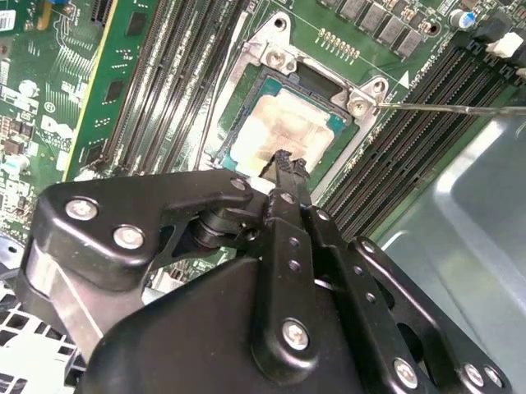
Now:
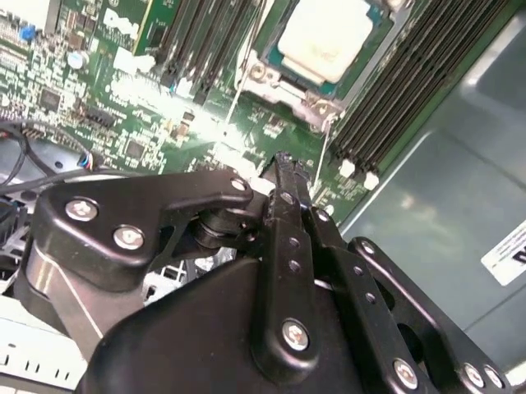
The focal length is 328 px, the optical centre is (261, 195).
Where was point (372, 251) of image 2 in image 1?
on the gripper
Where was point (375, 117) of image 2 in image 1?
[342, 216]
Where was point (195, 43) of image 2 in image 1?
[141, 148]
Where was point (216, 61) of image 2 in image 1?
[166, 165]
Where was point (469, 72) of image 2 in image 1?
[444, 173]
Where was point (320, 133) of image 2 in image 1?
hidden
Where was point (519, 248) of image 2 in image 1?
out of view
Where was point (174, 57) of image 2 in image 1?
[120, 163]
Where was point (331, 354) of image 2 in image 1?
on the gripper
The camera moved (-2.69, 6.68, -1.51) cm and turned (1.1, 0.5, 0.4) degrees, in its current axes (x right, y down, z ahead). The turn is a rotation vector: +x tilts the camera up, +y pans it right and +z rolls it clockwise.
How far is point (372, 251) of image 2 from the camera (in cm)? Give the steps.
Same point in image 1: it moves with the camera, so can't triangulate
Estimated depth ≈ 11.7 cm
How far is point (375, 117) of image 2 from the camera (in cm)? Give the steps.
Same point in image 1: (342, 216)
Lens distortion: small
With the camera's turn undone = (342, 216) rotated by (-1.1, -0.5, -0.4) degrees = (339, 222)
Disparity in y = 222 - 117 = 105 px
Pixels from centre = 222 - 195 = 27 px
Depth = (focal length × move down - pixels from centre × move ahead) / disparity = (328 × 6.68 - 27 × (-1.51)) / 105 = (2191.04 - (-40.77)) / 105 = 2231.81 / 105 = 21.3 cm
